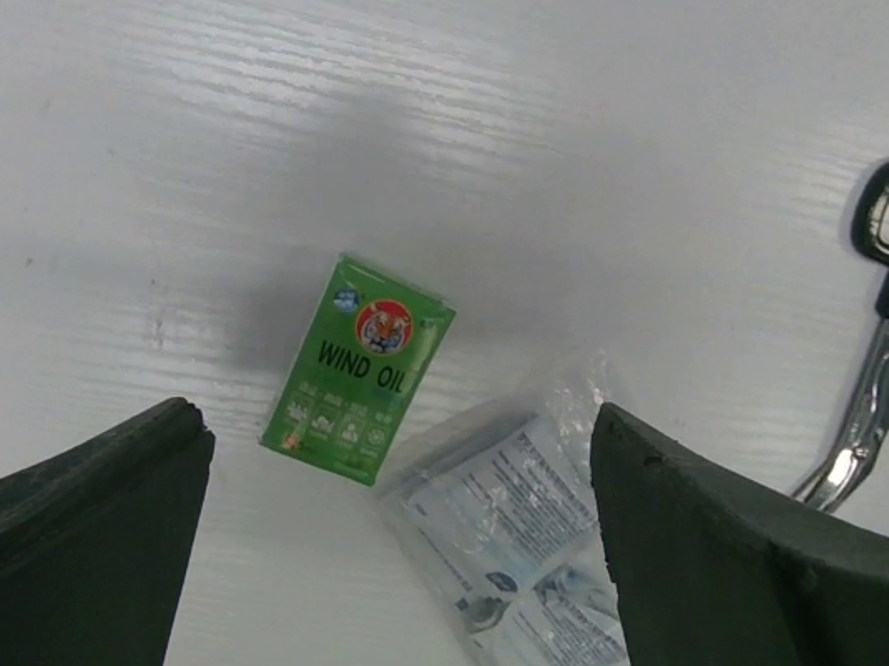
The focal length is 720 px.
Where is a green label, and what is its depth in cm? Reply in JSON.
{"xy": [381, 323], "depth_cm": 19.1}
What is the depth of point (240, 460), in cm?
21.8
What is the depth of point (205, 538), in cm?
22.3
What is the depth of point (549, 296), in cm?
21.2
